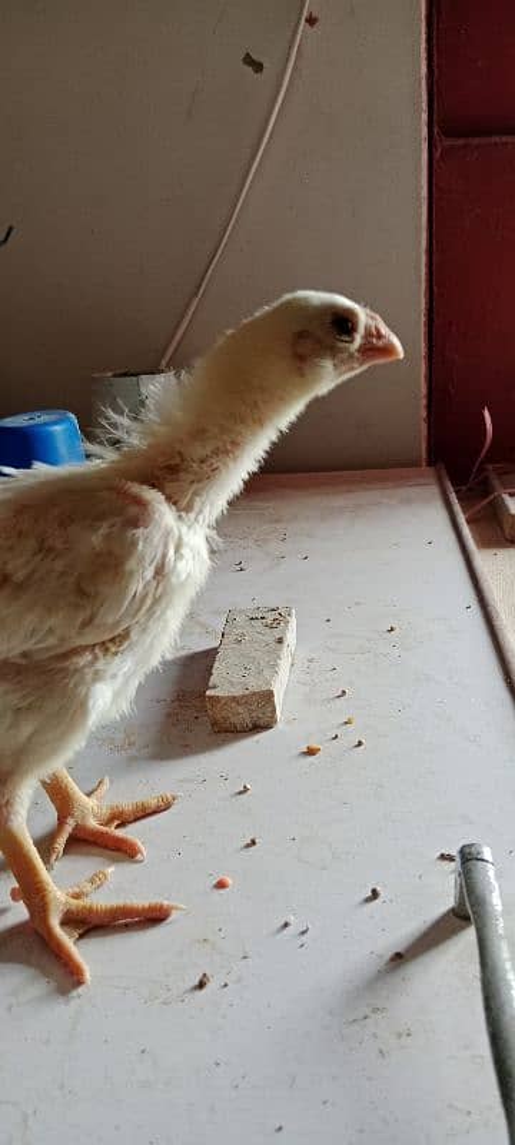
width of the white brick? About 3.2 cm.
